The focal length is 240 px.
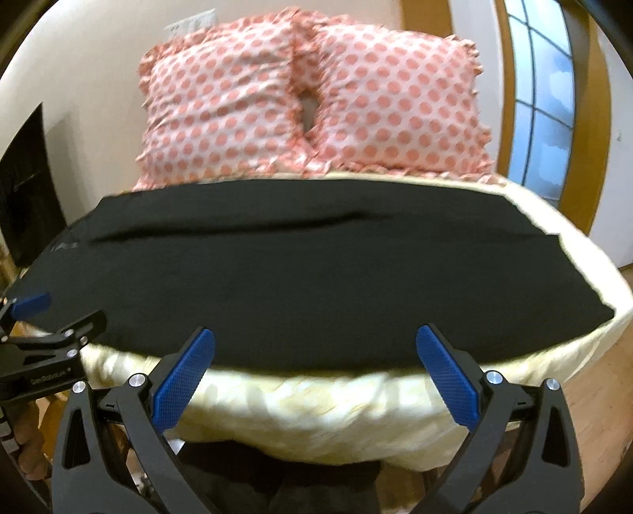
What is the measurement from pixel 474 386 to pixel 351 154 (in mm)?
495

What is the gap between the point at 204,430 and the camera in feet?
0.46

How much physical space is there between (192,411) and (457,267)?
0.856 feet

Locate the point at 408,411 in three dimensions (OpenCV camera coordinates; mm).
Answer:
(58, 96, 122)

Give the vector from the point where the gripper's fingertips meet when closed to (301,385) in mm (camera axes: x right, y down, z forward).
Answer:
(-10, 45, 11)

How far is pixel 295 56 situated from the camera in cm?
43.9

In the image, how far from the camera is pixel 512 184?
459 mm

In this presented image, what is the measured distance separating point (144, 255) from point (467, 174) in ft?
2.07

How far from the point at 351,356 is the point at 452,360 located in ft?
0.27

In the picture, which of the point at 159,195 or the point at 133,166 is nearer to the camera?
the point at 159,195

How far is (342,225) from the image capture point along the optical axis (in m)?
0.28

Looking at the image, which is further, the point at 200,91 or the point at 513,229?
the point at 200,91

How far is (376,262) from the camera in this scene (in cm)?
22.6

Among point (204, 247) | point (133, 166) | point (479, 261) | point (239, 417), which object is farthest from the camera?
point (133, 166)

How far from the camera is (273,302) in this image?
194mm

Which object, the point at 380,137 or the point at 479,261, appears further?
the point at 380,137

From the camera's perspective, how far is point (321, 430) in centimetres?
12.7

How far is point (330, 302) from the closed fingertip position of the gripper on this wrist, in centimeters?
6.2

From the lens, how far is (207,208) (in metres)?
0.32

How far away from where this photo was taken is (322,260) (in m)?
0.23

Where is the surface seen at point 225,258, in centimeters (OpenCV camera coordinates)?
(-9.4, 0.1, 24.5)

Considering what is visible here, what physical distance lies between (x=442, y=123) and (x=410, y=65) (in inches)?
5.84

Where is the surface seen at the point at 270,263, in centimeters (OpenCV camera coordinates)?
(-4.3, 0.6, 23.4)

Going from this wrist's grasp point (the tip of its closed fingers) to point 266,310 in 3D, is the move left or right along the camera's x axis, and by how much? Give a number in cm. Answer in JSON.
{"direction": "left", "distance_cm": 4.0}

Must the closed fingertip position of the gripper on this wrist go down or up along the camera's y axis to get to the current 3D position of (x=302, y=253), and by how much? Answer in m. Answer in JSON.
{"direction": "up", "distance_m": 0.040}

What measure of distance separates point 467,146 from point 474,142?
3.7cm

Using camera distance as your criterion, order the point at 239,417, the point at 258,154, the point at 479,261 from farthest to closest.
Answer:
the point at 258,154 → the point at 479,261 → the point at 239,417
